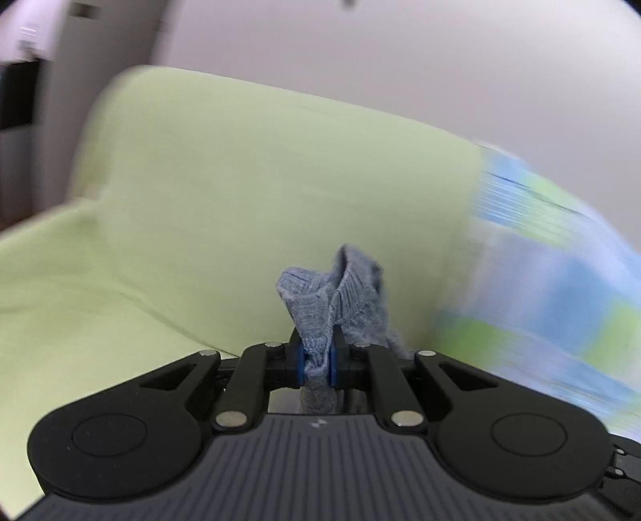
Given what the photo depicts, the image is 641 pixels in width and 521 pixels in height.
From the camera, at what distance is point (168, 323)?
49.4 cm

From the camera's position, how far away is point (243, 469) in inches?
1.76

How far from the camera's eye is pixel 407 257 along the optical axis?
1.405 feet

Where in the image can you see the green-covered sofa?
[248,180]

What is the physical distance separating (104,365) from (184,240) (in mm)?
260

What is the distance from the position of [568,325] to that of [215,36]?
1.05 meters

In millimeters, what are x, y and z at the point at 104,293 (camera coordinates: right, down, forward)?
(-435, 67, 483)

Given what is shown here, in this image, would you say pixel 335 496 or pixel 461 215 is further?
pixel 461 215

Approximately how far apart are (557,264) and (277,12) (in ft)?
2.65

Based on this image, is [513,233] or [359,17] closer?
[513,233]

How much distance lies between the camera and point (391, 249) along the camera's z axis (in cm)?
43.1

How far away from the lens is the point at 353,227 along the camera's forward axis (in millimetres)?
433

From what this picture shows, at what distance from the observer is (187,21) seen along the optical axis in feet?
1.91

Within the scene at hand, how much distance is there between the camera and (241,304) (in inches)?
19.69

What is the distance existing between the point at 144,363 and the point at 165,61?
822mm

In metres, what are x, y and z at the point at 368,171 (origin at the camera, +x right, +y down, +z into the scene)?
(0.070, -0.129, 0.413)

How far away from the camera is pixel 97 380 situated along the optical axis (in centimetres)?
32.7

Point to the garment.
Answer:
[341,297]
